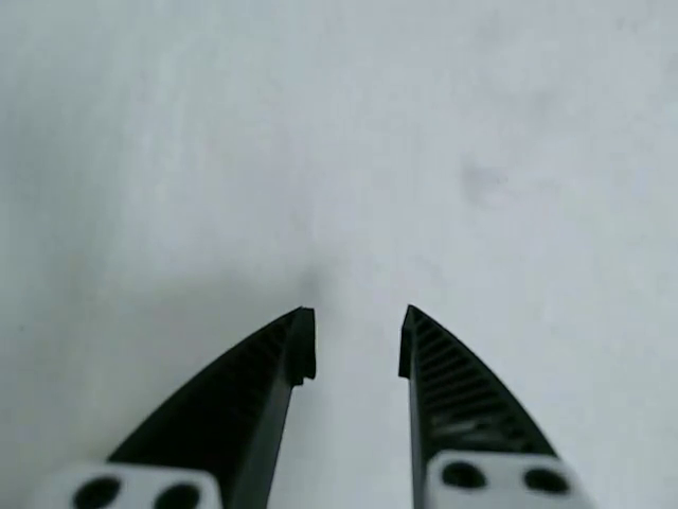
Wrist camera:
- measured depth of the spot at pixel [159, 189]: 0.173 metres
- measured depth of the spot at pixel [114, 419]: 0.158 metres
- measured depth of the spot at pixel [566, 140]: 0.174 metres
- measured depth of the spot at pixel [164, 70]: 0.180 metres
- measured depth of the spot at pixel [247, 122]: 0.176 metres
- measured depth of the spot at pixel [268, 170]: 0.173 metres
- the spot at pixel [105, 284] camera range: 0.168 metres
